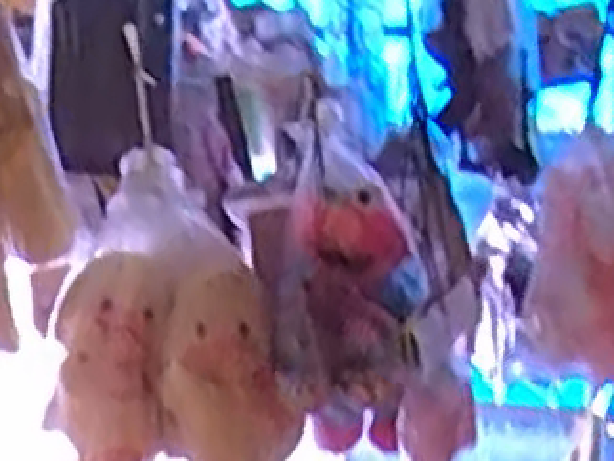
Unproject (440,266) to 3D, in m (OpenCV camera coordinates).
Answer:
(0.150, 0.040, 1.425)

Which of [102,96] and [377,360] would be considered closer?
[377,360]

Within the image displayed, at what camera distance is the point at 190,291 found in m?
1.423

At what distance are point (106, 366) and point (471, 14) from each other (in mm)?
699

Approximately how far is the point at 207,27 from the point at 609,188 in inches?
45.89

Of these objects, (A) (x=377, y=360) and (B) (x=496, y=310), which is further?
(B) (x=496, y=310)

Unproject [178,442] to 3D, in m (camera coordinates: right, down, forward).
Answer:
(-0.147, 0.243, 1.463)

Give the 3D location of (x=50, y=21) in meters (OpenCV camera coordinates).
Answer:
(-0.385, -0.313, 1.892)

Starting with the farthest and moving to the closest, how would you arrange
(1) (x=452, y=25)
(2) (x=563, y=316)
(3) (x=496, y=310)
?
(3) (x=496, y=310)
(1) (x=452, y=25)
(2) (x=563, y=316)

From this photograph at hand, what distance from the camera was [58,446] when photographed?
4.922ft

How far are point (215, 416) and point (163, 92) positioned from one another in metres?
0.517

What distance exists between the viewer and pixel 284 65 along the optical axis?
7.922 ft

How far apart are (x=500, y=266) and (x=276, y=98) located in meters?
0.562

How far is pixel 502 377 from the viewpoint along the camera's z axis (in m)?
2.163

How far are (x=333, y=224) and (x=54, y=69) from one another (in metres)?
0.692

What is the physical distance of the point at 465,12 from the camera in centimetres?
173.6

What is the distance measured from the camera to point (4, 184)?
142.6 centimetres

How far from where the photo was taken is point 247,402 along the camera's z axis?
1417 millimetres

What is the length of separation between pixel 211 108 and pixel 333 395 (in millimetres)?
706

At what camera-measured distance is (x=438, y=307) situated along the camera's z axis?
4.578ft

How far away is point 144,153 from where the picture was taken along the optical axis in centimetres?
138.7

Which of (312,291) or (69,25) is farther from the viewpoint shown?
(69,25)

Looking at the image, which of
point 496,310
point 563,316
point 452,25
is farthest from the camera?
point 496,310
